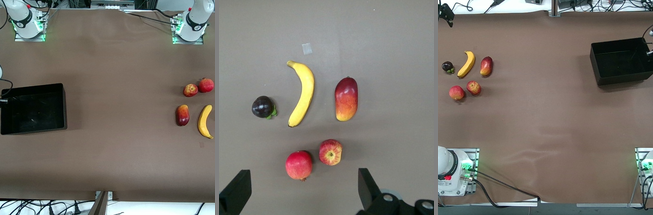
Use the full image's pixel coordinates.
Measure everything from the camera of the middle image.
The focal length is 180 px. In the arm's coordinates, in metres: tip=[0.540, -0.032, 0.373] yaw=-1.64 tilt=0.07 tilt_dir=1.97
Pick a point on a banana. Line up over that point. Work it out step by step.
Banana: at (303, 93)
Where the gripper would land: (322, 109)
Offset right in the picture ≈ -0.050 m
Offset up in the picture ≈ 0.051 m
Picture right, in the arm's axes = (cos(yaw), sin(yaw)) = (cos(-1.64), sin(-1.64)) = (-0.069, -0.998)
Picture up, in the arm's axes = (-sin(yaw), cos(yaw)) = (0.998, -0.069)
Move = offset right * picture right + offset up * picture up = -0.050 * (-0.069, -0.998) + 0.051 * (0.998, -0.069) = (0.054, 0.046) m
Target = tip + move = (0.540, -0.032) + (0.054, 0.046) = (0.594, 0.014) m
Distance to move = sqrt(0.054^2 + 0.046^2) = 0.071 m
Lined up before the move (within 0.02 m)? 0.071 >= 0.02, so no
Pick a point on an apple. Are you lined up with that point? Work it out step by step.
Apple: at (330, 152)
Where the gripper would land: (322, 109)
Offset right in the picture ≈ 0.024 m
Offset up in the picture ≈ -0.103 m
Picture right, in the arm's axes = (cos(yaw), sin(yaw)) = (cos(-1.64), sin(-1.64)) = (-0.069, -0.998)
Picture up, in the arm's axes = (-sin(yaw), cos(yaw)) = (0.998, -0.069)
Move = offset right * picture right + offset up * picture up = 0.024 * (-0.069, -0.998) + (-0.103) * (0.998, -0.069) = (-0.104, -0.017) m
Target = tip + move = (0.540, -0.032) + (-0.104, -0.017) = (0.436, -0.049) m
Distance to move = sqrt((-0.104)^2 + (-0.017)^2) = 0.105 m
Lined up (within 0.02 m)? 0.105 >= 0.02, so no
